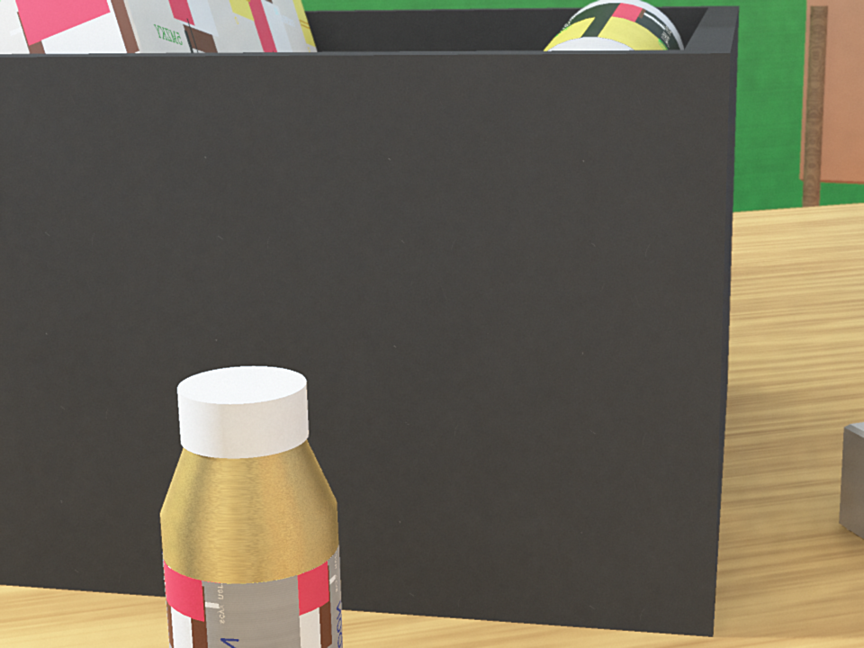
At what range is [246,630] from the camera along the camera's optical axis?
0.342 m

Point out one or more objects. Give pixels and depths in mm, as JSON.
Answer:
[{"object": "bottle", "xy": [249, 518], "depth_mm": 338}]

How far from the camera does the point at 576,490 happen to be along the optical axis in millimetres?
436

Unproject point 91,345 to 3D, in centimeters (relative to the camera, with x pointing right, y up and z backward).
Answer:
(-10.5, -0.6, -45.7)

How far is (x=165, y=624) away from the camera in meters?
0.455

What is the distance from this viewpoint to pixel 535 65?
408 mm

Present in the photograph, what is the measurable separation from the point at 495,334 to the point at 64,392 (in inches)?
5.43

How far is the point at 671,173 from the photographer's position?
407 mm

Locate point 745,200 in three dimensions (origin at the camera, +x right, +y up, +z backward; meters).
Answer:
(0.826, 0.326, -3.923)

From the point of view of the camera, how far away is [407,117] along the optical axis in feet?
1.373

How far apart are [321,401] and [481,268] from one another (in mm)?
65

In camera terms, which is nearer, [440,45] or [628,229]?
[628,229]

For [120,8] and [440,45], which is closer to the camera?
[120,8]

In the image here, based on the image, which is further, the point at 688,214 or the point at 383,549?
the point at 383,549

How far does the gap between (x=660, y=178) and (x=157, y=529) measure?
19.1 cm

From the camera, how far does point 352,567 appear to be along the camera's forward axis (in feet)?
1.502

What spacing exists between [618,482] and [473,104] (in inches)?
4.60

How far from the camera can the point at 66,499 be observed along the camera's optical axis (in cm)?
47.2
